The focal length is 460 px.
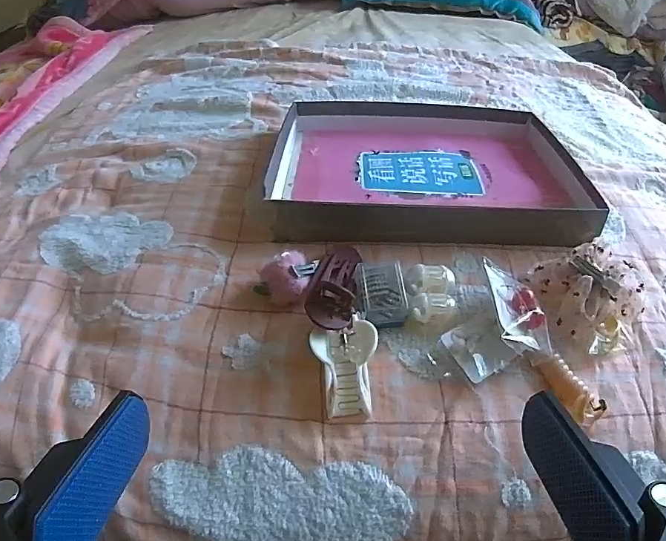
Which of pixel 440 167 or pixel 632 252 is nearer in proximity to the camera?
pixel 632 252

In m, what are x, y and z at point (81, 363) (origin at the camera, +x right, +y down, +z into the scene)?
(-0.180, 0.066, 0.288)

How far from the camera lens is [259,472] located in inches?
9.59

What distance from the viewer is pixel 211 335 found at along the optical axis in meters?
0.305

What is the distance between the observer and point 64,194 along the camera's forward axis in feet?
1.463

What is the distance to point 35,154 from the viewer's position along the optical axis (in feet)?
1.751

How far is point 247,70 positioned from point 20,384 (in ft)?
2.001

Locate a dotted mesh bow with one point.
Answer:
[589, 290]

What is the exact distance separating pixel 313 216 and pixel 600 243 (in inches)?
10.45

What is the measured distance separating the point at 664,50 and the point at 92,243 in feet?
6.923

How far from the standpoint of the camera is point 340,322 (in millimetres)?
271

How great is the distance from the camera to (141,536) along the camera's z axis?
22.4 cm

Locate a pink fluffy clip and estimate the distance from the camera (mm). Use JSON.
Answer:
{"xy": [279, 278], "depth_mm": 310}

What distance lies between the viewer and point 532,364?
28.5cm

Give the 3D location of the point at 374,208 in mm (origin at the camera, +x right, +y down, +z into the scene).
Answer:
(32, -48, 350)

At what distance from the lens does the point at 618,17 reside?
1.335 metres

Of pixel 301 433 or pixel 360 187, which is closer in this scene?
pixel 301 433

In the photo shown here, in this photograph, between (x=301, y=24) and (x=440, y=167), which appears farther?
(x=301, y=24)

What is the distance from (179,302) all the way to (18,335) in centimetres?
14.1
